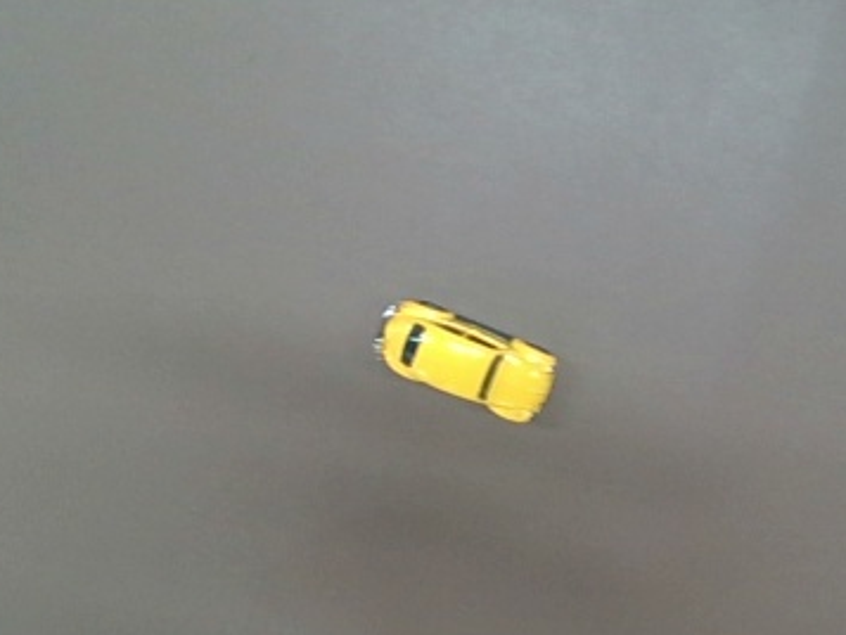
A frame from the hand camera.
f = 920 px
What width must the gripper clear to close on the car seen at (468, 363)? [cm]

4.5

